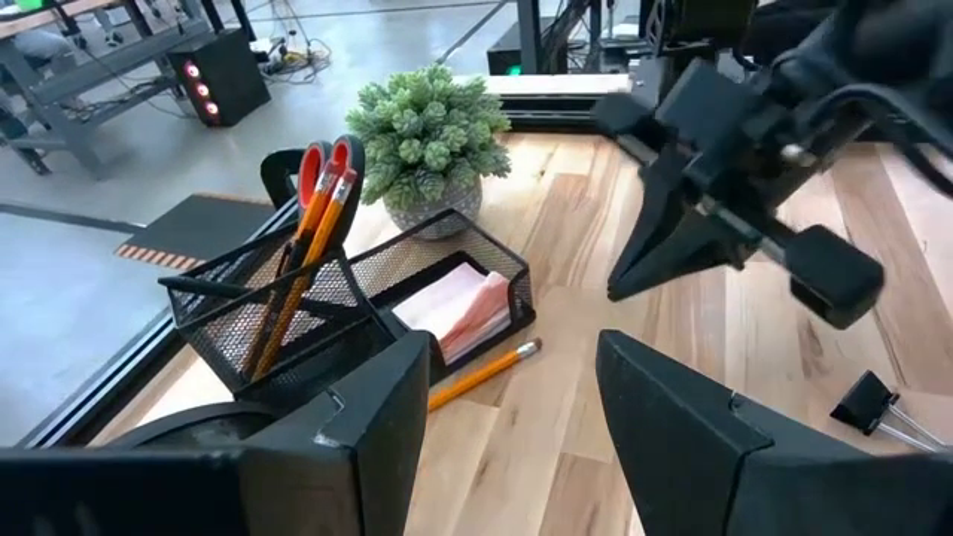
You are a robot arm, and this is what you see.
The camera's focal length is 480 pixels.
Input: A person stands across from the camera looking straight at it. To that person, is the yellow-orange pencil at column 471, row 380 on the left or right side of the black binder clip at column 868, row 401?
Output: right
Input: If the arm must stay on the far side of the yellow-orange pencil at column 471, row 380 from the black binder clip at column 868, row 401, which side of the yellow-orange pencil at column 471, row 380 should it be on, right or left?
Output: left
